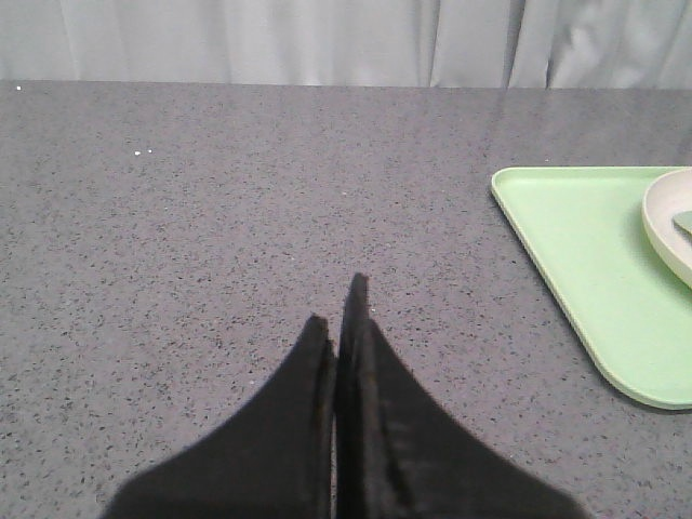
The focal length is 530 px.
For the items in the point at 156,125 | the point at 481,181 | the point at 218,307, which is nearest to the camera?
the point at 218,307

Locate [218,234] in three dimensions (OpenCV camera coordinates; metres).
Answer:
(-0.104, -0.001, 0.431)

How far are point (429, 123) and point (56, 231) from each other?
0.405 metres

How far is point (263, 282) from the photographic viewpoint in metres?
0.386

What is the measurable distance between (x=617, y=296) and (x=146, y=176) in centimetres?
41.0

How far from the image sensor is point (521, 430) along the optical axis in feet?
0.987

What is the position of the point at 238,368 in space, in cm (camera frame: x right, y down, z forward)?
(-6.6, 8.1, 32.4)

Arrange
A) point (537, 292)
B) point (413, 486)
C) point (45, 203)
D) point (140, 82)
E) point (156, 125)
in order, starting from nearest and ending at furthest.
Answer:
point (413, 486), point (537, 292), point (45, 203), point (156, 125), point (140, 82)

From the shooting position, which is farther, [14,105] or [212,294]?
[14,105]

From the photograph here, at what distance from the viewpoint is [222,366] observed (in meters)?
0.325

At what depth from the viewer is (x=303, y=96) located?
0.666 m

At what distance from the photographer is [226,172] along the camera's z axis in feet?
1.668

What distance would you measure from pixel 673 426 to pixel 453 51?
0.522 metres

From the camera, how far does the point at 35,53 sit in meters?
0.633

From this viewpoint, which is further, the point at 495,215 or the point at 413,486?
the point at 495,215

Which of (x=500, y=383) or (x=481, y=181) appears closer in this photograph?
(x=500, y=383)

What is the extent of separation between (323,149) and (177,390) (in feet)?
1.033

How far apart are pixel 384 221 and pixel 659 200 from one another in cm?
25.0

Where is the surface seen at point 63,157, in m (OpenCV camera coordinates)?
(-0.272, -0.075, 0.513)

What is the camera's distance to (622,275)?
1.361 feet

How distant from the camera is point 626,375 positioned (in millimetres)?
336

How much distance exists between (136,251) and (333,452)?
1.112ft

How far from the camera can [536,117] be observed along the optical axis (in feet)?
2.155
